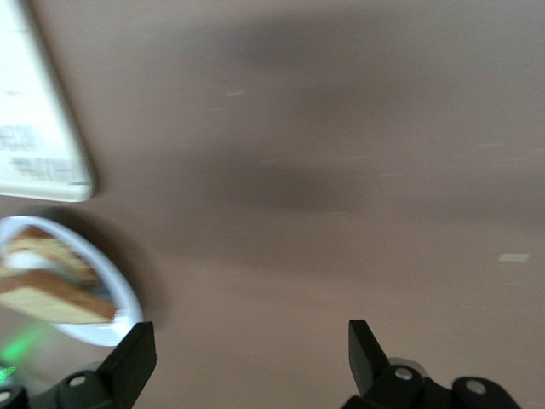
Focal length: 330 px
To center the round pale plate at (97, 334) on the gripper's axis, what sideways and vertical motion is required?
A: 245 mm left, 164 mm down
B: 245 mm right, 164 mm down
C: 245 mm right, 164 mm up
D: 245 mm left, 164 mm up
A
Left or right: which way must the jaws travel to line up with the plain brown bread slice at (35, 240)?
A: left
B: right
A
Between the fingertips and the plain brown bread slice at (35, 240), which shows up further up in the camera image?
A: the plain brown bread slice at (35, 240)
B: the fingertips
A
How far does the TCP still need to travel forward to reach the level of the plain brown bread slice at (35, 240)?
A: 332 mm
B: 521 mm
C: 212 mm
C
